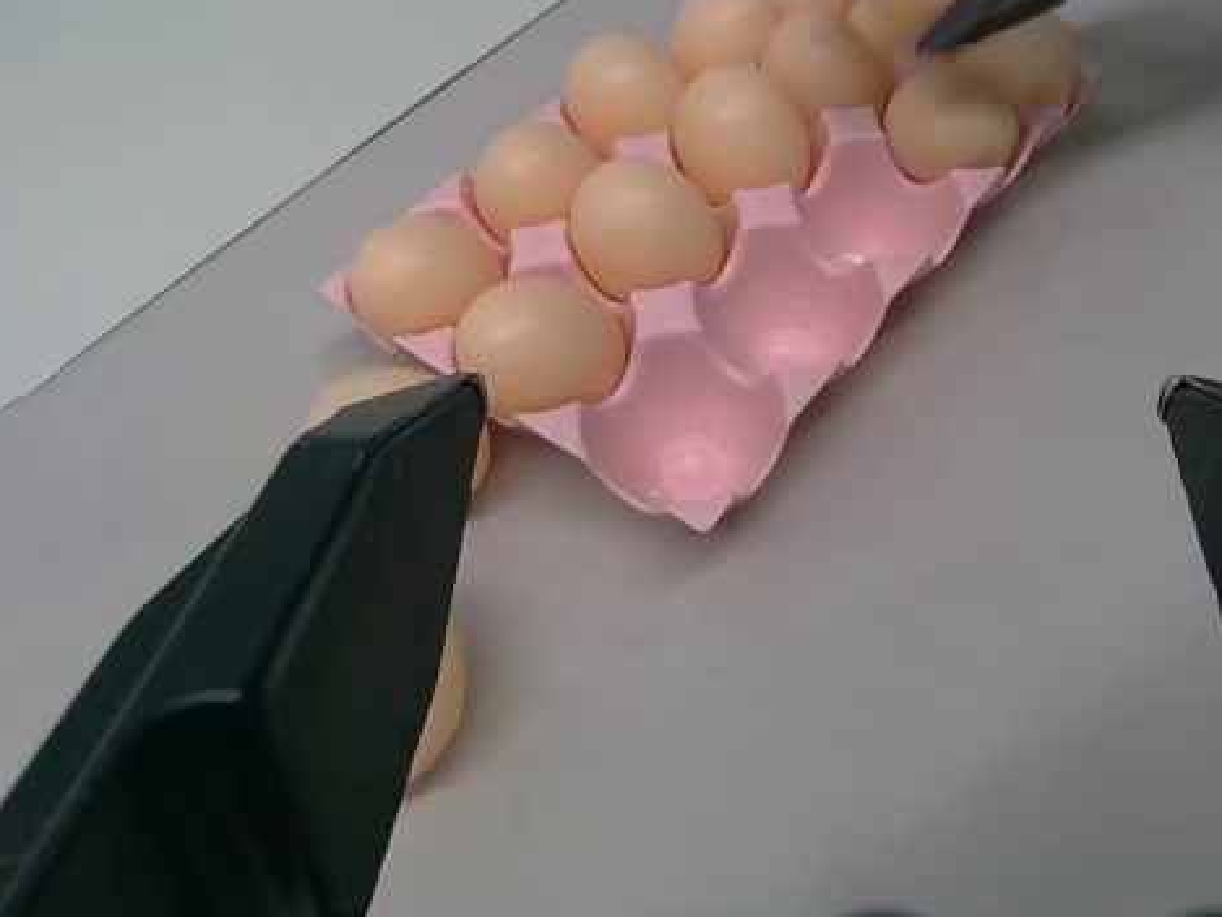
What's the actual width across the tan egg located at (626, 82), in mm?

38

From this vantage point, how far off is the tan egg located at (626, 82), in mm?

313

